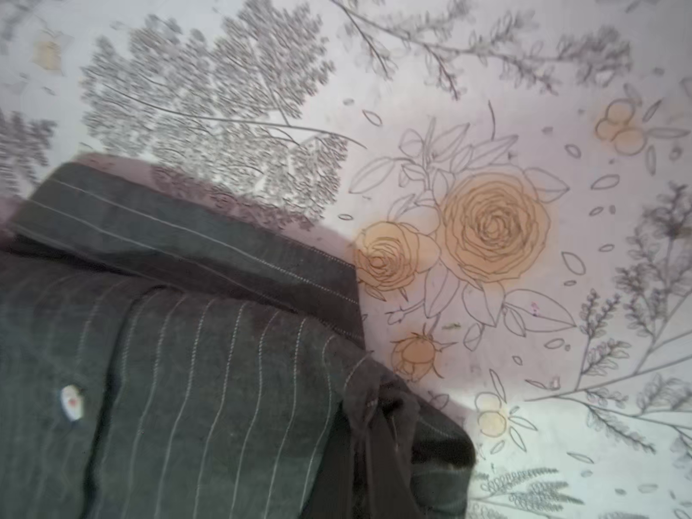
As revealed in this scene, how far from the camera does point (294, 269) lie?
11.9 cm

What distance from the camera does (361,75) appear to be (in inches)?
4.41

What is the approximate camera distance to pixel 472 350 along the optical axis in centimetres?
11.3

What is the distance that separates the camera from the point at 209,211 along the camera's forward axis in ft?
0.424

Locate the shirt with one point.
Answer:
(201,382)

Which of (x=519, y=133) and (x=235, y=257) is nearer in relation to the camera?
(x=519, y=133)

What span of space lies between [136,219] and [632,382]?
0.205 m

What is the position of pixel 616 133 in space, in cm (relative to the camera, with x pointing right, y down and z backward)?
(9.3, -4.1, -9.4)

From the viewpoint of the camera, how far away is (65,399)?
0.332 feet

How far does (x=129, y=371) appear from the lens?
97 millimetres

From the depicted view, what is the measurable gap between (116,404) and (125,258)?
57mm

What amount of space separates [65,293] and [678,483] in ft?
0.734

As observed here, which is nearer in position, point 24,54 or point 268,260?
point 268,260

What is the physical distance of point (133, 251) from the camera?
0.130 m

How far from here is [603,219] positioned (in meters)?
0.098

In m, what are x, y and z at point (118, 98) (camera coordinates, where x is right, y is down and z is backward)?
(-0.104, -0.069, -0.138)

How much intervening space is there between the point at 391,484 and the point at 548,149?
0.109 m
